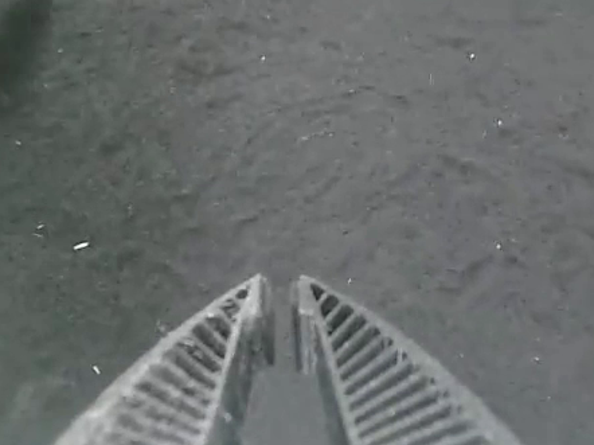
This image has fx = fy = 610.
Tell me whether the point at x=260, y=317 is closer to the camera than the point at x=145, y=108. (yes/no) Yes
Estimate how far from the lens the point at x=374, y=16 is. I need it in m. 0.227m
The point at x=63, y=229 — depth, in m? 0.191m
If you stretched a string from the point at x=98, y=222 straight to the point at x=145, y=108, how long would it be, in m? 0.041m
